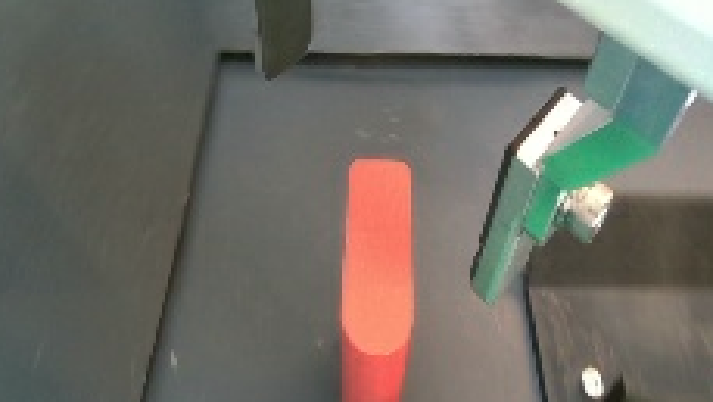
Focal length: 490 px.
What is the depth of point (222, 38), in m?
0.361
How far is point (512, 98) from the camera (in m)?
0.353
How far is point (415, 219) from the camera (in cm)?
30.5
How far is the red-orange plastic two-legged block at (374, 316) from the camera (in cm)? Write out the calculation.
Actual size ~ 2.3 cm
Endpoints: (344, 316), (412, 316)
Apparent size = 412 - 344 = 68 px
Distance from the camera = focal length * actual size / apparent size = 490 * 2.3 / 68 = 16.6 cm
